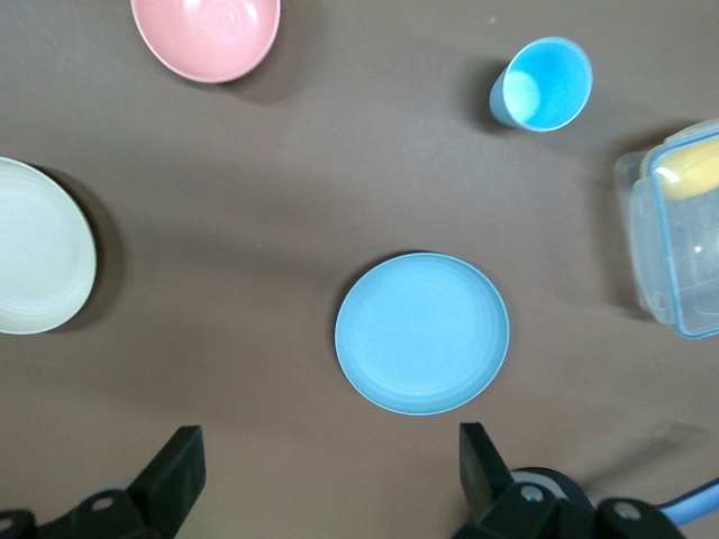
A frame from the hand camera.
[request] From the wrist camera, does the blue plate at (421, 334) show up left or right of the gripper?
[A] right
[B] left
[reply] [A] right
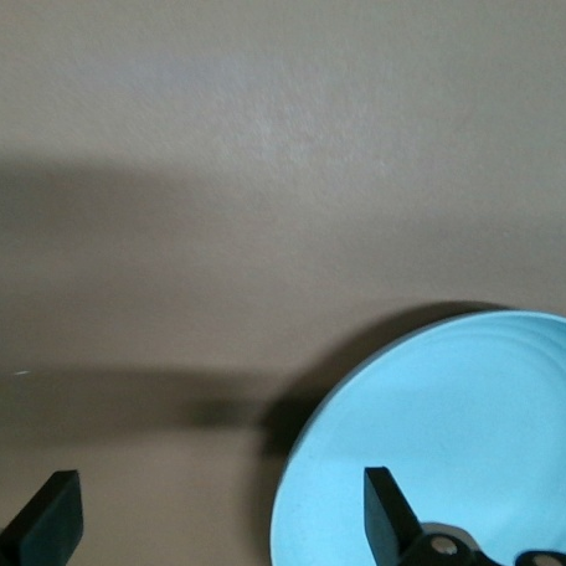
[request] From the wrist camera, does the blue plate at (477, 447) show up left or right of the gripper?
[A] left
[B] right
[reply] [B] right
